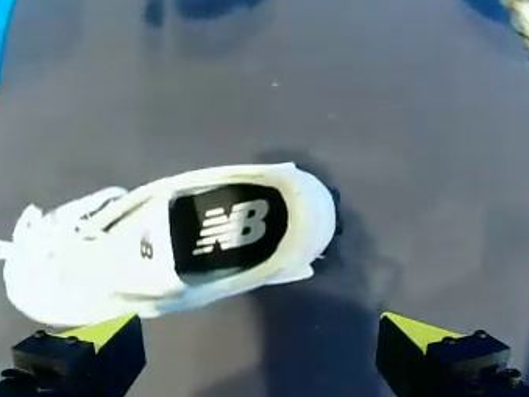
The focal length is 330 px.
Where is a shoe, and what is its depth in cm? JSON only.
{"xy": [183, 241], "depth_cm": 23.0}
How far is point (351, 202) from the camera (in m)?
0.266
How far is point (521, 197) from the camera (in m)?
0.255
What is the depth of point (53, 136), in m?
0.289
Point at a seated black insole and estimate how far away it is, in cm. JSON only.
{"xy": [231, 225], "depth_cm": 22.9}
